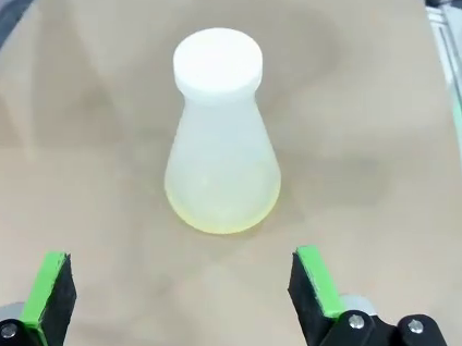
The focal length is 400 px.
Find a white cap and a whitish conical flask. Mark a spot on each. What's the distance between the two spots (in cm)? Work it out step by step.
White cap: at (218, 61), depth ≈ 21.9 cm
Whitish conical flask: at (222, 170), depth ≈ 26.9 cm
Offset across the image ≈ 6.4 cm
Depth offset = 26.9 - 21.9 = 5.0 cm
Distance = √(offset across the image² + depth offset²) = √(6.4² + 5.0²) = 8.1 cm
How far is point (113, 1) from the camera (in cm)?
53.9
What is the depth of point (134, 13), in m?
0.517
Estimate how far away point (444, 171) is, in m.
0.347
